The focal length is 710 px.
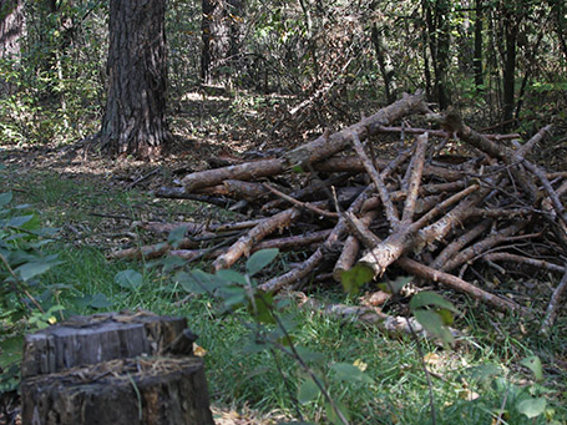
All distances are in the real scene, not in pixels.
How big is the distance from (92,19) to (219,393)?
13.6 m

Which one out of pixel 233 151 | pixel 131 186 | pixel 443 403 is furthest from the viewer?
pixel 233 151

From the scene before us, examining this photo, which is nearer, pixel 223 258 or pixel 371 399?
pixel 371 399

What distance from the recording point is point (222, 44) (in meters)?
14.0

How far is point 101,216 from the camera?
19.1 ft

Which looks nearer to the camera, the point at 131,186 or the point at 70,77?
the point at 131,186

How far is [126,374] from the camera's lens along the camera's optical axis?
2247mm

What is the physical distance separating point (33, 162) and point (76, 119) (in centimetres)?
209

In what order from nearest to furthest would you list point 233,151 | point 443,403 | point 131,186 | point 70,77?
point 443,403 → point 131,186 → point 233,151 → point 70,77

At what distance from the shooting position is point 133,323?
8.03ft

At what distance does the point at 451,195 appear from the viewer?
16.2 ft

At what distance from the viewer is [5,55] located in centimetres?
1451

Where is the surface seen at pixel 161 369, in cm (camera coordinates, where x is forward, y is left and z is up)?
(229, 39, -50)

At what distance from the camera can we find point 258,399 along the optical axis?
3.09m

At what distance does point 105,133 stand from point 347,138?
5.64m

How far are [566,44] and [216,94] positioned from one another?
23.4ft

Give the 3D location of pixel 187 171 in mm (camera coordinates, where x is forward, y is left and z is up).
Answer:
(6406, 869, 375)

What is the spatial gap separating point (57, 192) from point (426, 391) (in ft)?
18.0

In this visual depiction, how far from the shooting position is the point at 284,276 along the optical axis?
446 centimetres

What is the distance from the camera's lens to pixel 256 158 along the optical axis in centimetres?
565

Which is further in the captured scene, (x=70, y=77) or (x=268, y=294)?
(x=70, y=77)

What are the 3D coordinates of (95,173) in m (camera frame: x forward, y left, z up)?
(8.79, 2.34, 0.48)

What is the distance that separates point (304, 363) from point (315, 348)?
1517 mm
